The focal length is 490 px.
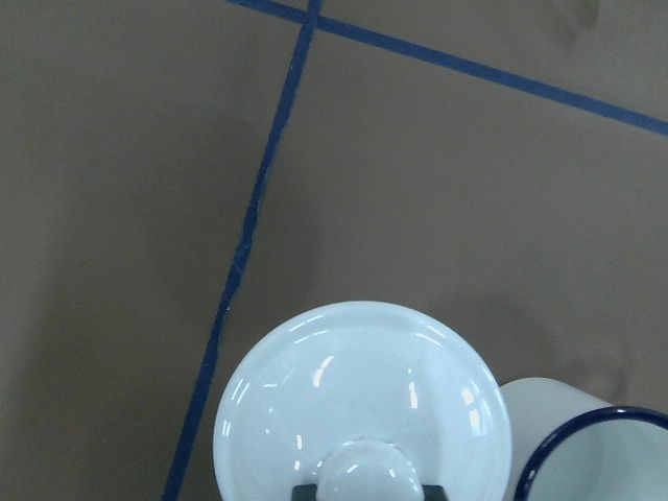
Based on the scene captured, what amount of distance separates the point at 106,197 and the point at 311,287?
0.148 meters

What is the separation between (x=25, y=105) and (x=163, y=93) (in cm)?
9.1

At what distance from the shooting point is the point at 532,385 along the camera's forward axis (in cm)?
31.0

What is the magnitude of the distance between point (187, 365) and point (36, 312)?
104mm

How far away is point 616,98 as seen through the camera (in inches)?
13.31

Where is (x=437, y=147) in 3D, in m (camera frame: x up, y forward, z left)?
(0.072, 0.331, -0.070)

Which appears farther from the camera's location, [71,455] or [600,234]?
[600,234]

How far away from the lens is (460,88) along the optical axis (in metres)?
0.334

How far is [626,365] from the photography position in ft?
1.083

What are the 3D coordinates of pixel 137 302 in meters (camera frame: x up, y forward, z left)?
(-0.032, 0.319, 0.130)

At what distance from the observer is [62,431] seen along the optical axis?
31.2cm

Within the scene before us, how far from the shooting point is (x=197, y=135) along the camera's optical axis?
0.325 meters

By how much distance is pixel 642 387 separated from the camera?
330 mm

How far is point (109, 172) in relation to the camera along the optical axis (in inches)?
12.66

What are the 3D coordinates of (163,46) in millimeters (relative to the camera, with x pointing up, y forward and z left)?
(139, 327, 115)

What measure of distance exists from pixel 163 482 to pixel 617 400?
307 millimetres

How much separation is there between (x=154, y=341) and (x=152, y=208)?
8.8 centimetres

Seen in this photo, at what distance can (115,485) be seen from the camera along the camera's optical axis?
12.28 inches

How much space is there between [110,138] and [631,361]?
38.3 centimetres
